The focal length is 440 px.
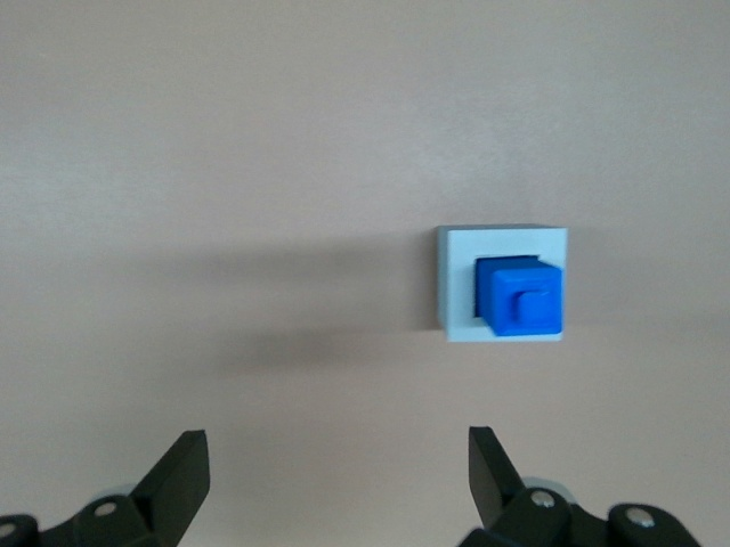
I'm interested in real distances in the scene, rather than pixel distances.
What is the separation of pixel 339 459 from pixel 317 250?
225 mm

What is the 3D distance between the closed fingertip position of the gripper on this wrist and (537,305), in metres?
0.183

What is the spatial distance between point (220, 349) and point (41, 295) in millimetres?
193

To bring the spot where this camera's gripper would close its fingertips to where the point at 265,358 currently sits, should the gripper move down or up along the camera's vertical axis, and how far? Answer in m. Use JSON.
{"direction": "down", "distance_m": 0.033}

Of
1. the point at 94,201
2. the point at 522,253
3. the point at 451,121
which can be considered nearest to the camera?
the point at 522,253

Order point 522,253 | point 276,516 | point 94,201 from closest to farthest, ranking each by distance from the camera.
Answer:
point 522,253 < point 94,201 < point 276,516

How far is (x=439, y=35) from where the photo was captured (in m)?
0.391

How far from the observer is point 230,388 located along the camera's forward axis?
0.456 m

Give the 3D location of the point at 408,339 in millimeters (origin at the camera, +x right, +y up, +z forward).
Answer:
(39, -65, 440)

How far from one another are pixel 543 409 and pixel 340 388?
8.22 inches

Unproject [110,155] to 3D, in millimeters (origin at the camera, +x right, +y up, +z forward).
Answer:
(-251, 115, 421)

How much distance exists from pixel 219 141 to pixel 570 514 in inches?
16.22

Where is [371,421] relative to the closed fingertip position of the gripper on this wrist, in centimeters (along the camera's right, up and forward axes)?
(1.1, -10.0, 30.2)

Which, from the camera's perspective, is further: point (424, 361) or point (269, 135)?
point (424, 361)

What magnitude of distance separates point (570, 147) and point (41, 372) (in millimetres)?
581

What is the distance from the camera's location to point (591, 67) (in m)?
0.391

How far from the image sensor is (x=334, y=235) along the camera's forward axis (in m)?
0.425

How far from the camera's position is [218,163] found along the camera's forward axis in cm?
41.8

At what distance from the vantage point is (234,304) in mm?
441

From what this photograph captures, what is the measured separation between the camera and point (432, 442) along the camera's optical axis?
18.03 inches

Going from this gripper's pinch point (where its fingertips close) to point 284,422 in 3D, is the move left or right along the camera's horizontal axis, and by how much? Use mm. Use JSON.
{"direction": "left", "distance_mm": 80}

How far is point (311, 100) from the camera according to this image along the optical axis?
0.405m

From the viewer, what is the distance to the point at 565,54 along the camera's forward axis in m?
0.390

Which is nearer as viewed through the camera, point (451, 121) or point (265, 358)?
point (451, 121)

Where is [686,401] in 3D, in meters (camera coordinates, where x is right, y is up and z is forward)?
(0.319, -0.129, 0.439)

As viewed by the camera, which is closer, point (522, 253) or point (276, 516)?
point (522, 253)

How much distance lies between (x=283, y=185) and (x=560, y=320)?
0.271m
